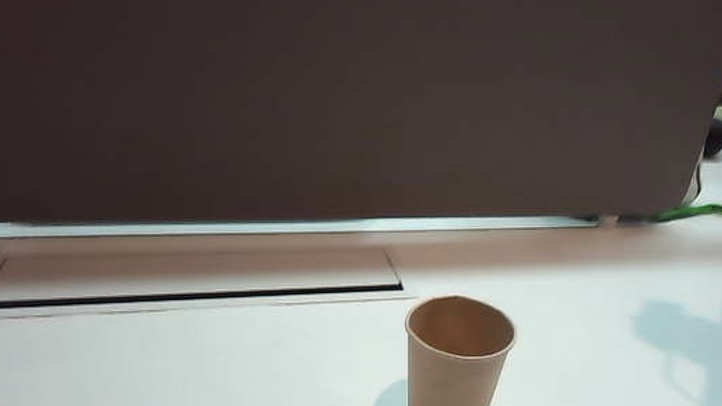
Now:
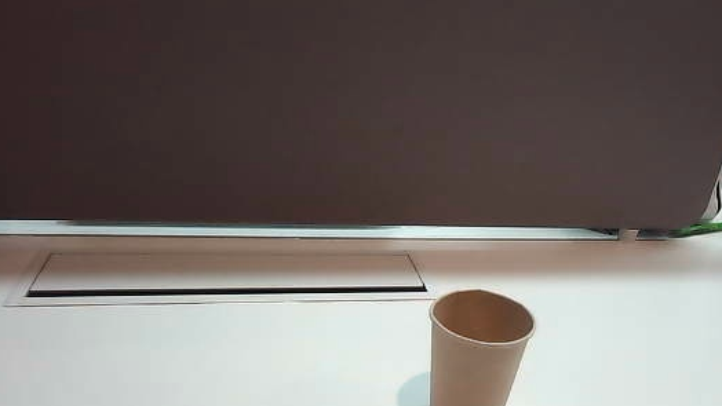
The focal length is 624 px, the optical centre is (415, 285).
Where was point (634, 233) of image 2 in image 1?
[614, 219]
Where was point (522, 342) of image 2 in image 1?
[502, 354]
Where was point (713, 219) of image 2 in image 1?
[692, 203]
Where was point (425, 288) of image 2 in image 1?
[401, 286]
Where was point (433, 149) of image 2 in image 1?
[407, 139]
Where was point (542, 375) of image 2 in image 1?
[523, 378]
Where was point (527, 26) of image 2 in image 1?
[502, 10]
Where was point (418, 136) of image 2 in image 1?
[391, 127]
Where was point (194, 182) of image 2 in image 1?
[157, 179]
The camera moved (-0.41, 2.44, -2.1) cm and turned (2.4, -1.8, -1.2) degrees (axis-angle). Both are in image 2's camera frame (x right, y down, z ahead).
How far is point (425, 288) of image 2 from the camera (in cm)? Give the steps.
In image 1: (401, 286)
Lens distortion: small
Corrected for the turn = (401, 286) rotated by (-2.4, 1.8, 1.2) degrees = (420, 312)
Disparity in y = 312 - 288 = 24 px
Pixels from centre = 312 - 285 = 27 px
Depth = (focal length * move down - pixels from centre * move ahead) / disparity = (624 * 2.44 - 27 * (-2.1)) / 24 = (1522.56 - (-56.7)) / 24 = 1579.26 / 24 = 65.8 cm
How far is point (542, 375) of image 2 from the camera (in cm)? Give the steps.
In image 1: (523, 378)
Lens distortion: small
Corrected for the turn = (523, 378) rotated by (-2.4, 1.8, 1.2) degrees = (542, 408)
Disparity in y = 408 - 375 = 33 px
Pixels from centre = 408 - 285 = 123 px
Depth = (focal length * move down - pixels from centre * move ahead) / disparity = (624 * 2.44 - 123 * (-2.1)) / 33 = (1522.56 - (-258.3)) / 33 = 1780.86 / 33 = 54.0 cm
